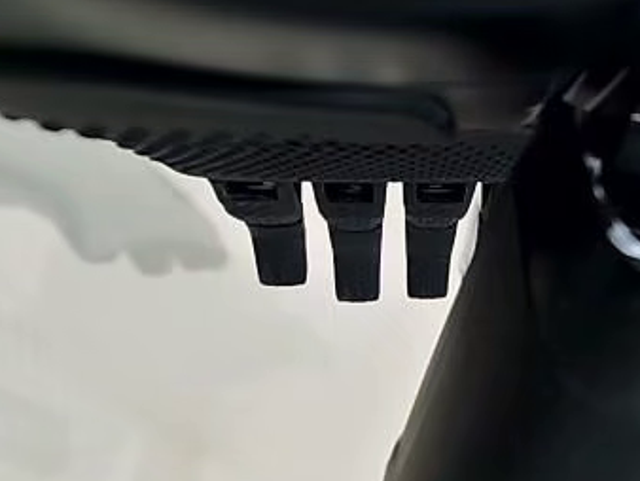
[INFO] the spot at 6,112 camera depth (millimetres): 72
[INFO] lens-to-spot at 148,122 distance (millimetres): 71
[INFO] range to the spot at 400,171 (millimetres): 83
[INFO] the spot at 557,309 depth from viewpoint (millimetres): 59
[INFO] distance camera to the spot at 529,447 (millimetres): 64
